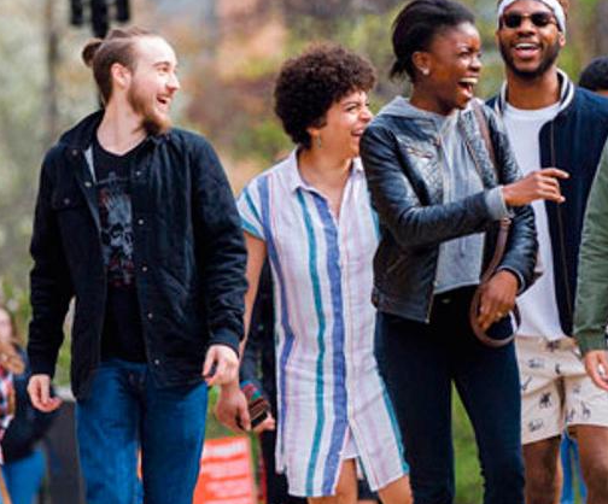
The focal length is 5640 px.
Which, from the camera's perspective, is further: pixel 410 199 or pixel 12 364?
pixel 12 364

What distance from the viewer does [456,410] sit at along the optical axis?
1261 inches

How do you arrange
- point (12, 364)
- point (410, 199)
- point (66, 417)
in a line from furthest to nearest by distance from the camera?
point (66, 417)
point (12, 364)
point (410, 199)

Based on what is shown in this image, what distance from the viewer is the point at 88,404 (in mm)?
16279

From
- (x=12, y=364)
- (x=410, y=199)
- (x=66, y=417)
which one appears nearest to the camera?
(x=410, y=199)

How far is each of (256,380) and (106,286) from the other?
1804mm

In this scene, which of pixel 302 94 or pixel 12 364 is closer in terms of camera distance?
pixel 302 94

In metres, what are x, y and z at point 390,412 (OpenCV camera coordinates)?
(0.26, 0.49, 17.15)

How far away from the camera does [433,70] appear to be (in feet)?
52.7

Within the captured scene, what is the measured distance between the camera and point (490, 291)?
15634mm

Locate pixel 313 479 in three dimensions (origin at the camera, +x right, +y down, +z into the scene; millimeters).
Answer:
(27, 677, 16815)

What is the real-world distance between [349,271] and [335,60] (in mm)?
668

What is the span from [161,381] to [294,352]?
1.04m

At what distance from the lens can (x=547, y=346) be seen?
17.0 meters

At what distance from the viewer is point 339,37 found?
2060 inches

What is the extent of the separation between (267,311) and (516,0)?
8.78 feet

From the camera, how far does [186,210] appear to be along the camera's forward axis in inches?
643

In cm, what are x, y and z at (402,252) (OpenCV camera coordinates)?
(28, 0, 1588)

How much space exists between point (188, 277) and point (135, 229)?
0.21 meters

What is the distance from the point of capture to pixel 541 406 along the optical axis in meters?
16.9

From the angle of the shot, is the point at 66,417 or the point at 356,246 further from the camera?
the point at 66,417

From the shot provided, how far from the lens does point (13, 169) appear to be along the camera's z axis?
261 ft

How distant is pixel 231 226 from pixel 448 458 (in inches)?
40.8
